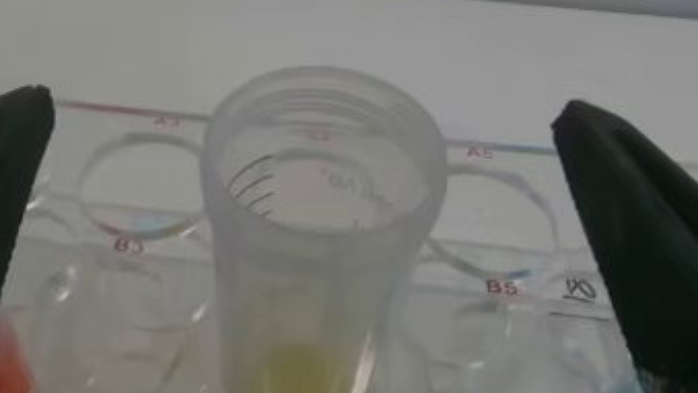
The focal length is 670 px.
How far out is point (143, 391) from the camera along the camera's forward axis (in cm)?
18.1

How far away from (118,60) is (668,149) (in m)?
0.225

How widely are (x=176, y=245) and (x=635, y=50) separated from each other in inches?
9.03

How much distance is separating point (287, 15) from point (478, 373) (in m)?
0.186

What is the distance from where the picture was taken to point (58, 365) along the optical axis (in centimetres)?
18.1

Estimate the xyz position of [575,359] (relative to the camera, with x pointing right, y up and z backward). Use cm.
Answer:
(6.3, -4.6, -20.6)

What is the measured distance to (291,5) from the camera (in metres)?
0.314

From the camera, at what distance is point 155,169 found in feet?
0.778

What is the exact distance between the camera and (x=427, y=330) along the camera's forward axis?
0.203 m

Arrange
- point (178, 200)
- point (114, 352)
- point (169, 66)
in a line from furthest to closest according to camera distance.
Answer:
point (169, 66) → point (178, 200) → point (114, 352)

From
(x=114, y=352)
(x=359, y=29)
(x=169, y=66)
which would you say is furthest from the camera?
(x=359, y=29)

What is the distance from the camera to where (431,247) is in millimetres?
227

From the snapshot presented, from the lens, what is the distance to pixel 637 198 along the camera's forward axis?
0.101 meters

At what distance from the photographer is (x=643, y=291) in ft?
0.330

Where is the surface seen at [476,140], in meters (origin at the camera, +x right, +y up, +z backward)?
(0.048, 0.022, -0.268)

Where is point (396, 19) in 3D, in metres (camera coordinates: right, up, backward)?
(0.022, 0.084, -0.317)

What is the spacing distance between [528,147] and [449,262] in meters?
0.071

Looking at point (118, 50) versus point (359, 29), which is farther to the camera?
point (359, 29)

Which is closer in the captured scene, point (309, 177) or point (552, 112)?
point (309, 177)

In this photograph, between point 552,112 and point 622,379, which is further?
point 552,112

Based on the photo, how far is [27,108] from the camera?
0.104 m

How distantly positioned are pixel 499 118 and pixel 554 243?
63 mm
